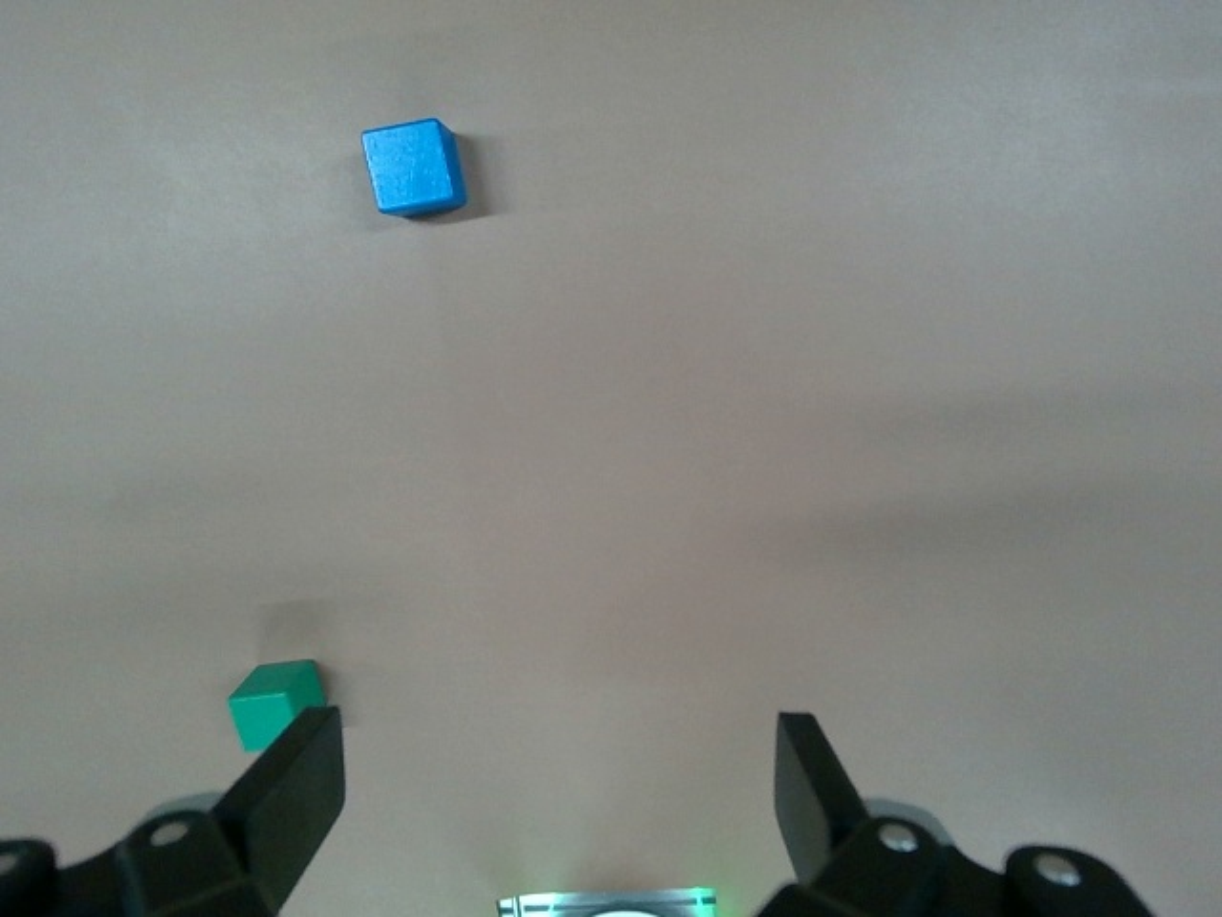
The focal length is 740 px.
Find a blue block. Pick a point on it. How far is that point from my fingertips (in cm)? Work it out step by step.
Where the fingertips would meet: pixel (567, 730), depth ~ 16.4 cm
Blue block: pixel (409, 157), depth ~ 45.7 cm
Ahead = object depth - fingertip depth = 45.7 - 16.4 = 29.3 cm
Right of the fingertips ~ -11.7 cm
Down from the fingertips ~ -24.9 cm
Straight-line distance = sqrt(ahead**2 + right**2 + down**2) = sqrt(29.3**2 + (-11.7)**2 + (-24.9)**2) = 40.2 cm
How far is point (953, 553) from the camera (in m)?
0.574
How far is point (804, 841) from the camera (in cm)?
12.8
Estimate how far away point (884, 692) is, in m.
0.608
